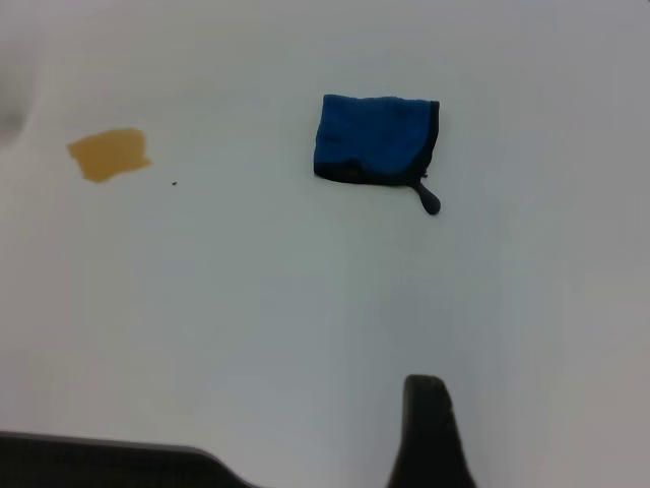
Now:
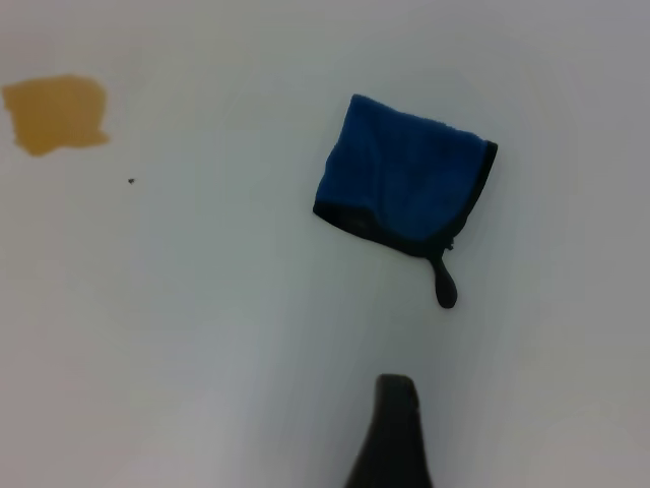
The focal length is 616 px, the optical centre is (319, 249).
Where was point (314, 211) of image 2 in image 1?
[315, 173]
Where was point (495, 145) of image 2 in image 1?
[437, 102]
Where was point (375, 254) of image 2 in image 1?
[369, 192]
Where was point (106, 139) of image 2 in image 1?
[149, 163]
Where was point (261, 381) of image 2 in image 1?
[304, 292]
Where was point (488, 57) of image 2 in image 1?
[415, 57]
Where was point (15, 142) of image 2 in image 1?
[83, 177]
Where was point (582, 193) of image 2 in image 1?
[514, 122]
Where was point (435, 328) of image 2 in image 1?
[430, 230]
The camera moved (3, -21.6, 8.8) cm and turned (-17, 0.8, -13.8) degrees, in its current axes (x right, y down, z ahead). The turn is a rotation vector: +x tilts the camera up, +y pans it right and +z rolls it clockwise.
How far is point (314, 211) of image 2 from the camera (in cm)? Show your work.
Match in image 1: (315, 173)
Lens distortion: small
Corrected for the turn = (315, 173) rotated by (17, -0.8, 13.8) degrees = (349, -23)
Disparity in y = -23 - 211 = -234 px
Pixels from centre = -23 - 249 = -272 px
Depth = (focal length × move down - pixels from centre × move ahead) / disparity = (616 × (-21.6) - (-272) × 8.8) / (-234) = (-13305.6 - (-2393.6)) / (-234) = -10912 / (-234) = 46.6 cm
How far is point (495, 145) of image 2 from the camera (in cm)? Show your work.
Match in image 1: (437, 102)
Lens distortion: small
Corrected for the turn = (437, 102) rotated by (17, -0.8, 13.8) degrees = (500, -72)
Disparity in y = -72 - 145 = -217 px
Pixels from centre = -72 - 249 = -321 px
Depth = (focal length × move down - pixels from centre × move ahead) / disparity = (616 × (-21.6) - (-321) × 8.8) / (-217) = (-13305.6 - (-2824.8)) / (-217) = -10480.8 / (-217) = 48.3 cm
